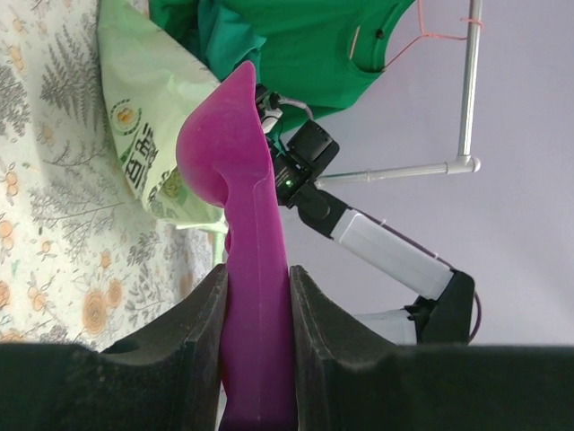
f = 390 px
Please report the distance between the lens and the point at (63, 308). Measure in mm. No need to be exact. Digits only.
298

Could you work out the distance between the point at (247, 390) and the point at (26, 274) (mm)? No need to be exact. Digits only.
234

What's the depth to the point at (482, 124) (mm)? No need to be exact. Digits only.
870

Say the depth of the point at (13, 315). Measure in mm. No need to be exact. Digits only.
245

